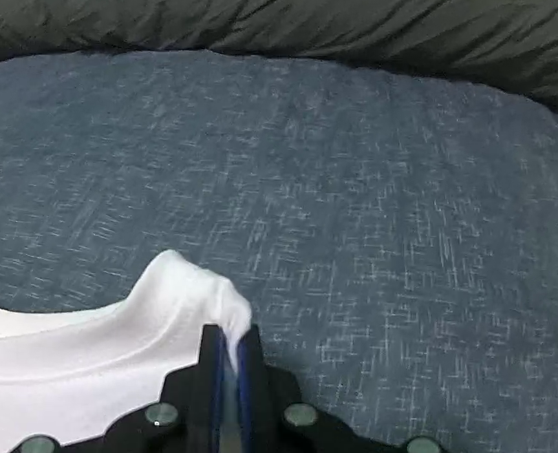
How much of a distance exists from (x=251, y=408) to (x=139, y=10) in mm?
453

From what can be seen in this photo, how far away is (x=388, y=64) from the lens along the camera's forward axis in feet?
1.281

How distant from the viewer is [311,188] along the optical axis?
0.779 ft

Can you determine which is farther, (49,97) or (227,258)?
(49,97)

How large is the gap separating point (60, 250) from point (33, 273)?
0.070ft

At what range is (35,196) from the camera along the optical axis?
0.768 ft

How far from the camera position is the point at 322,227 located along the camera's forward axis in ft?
0.705

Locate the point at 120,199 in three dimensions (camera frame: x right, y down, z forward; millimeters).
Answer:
(-97, -17, 232)

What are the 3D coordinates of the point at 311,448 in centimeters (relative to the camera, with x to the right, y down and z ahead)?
(0.8, 4.5, 7.2)

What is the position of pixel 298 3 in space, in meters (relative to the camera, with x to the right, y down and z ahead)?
(0.027, -0.238, 0.379)

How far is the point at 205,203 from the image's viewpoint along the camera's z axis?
228mm

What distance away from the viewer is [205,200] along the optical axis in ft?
0.755

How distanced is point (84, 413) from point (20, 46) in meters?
0.517

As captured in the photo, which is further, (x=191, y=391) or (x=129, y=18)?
(x=129, y=18)

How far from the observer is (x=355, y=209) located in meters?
0.224

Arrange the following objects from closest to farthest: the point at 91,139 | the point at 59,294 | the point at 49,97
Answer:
the point at 59,294, the point at 91,139, the point at 49,97

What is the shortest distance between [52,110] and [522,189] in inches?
15.65

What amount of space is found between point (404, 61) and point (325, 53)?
8.6cm

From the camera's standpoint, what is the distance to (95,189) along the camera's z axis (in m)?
0.238

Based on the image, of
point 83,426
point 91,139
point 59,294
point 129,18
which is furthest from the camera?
point 129,18

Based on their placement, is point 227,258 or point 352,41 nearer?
point 227,258

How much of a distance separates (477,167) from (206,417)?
0.822ft

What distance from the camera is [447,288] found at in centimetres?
18.6
